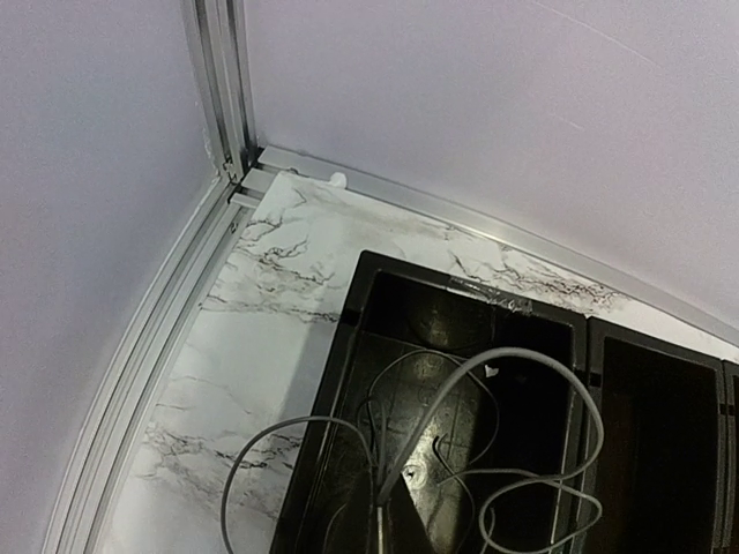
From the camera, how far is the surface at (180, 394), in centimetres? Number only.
21.3
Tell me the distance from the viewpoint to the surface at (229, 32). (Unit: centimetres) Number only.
22.1
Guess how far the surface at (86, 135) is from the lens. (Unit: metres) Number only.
0.165
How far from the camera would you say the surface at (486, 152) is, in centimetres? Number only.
26.7
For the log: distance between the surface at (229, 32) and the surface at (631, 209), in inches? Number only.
12.8
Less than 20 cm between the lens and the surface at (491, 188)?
No.
